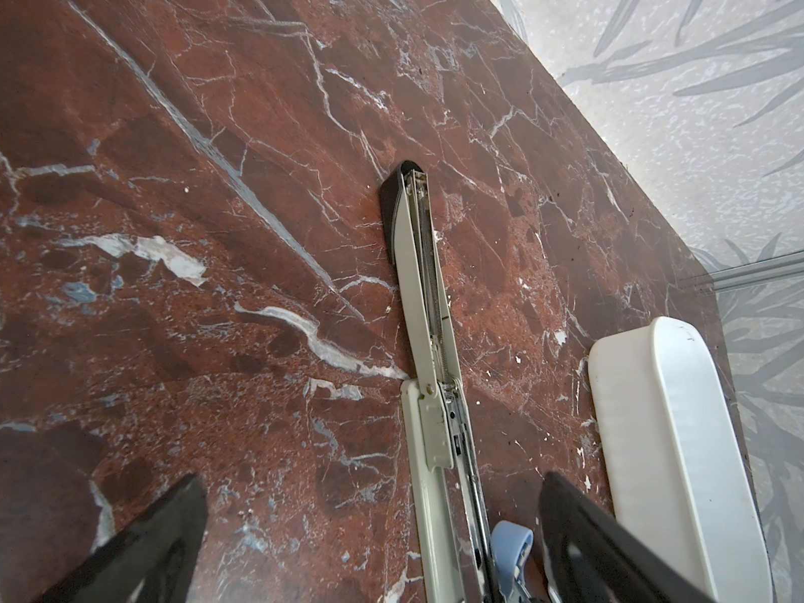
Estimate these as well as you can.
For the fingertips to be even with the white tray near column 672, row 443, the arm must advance 0.129 m.
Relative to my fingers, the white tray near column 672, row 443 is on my right.
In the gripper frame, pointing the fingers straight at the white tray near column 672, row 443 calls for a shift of 0.242 m to the right and 0.128 m down.
